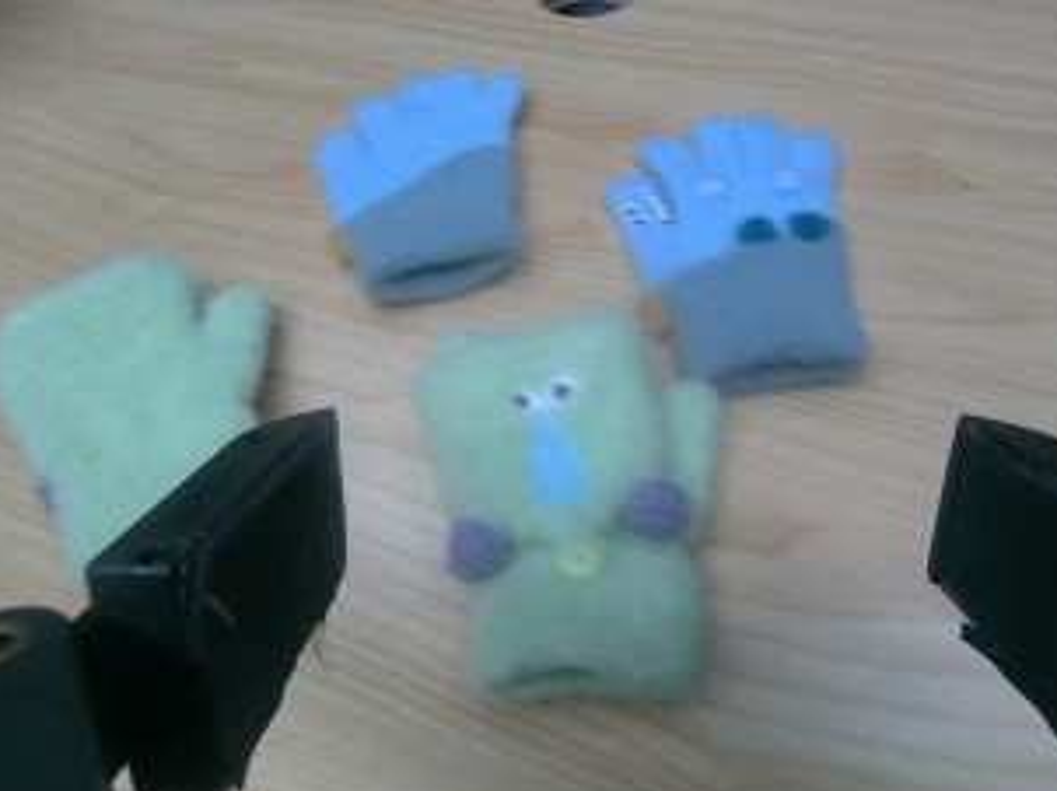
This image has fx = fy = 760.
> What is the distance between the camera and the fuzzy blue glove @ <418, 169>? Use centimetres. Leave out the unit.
28.9
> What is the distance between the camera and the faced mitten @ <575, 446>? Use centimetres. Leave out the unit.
20.1
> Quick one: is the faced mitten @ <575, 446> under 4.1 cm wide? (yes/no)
no
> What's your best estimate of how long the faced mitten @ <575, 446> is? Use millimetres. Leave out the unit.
103
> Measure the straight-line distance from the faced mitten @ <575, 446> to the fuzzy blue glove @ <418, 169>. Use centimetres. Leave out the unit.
14.6
